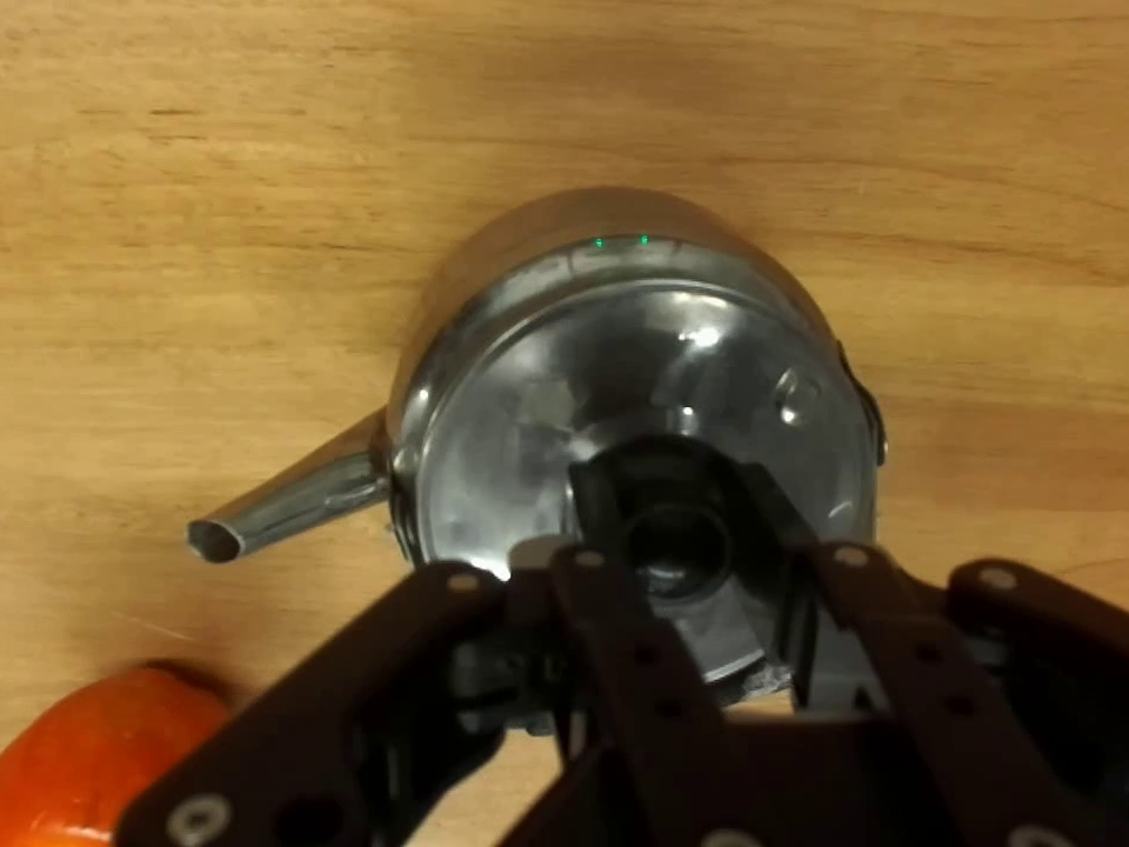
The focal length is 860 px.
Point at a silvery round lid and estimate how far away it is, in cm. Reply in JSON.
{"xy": [660, 342], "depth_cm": 16.1}
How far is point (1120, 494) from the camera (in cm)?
28.6
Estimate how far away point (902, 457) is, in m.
0.28
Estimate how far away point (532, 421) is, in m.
0.16
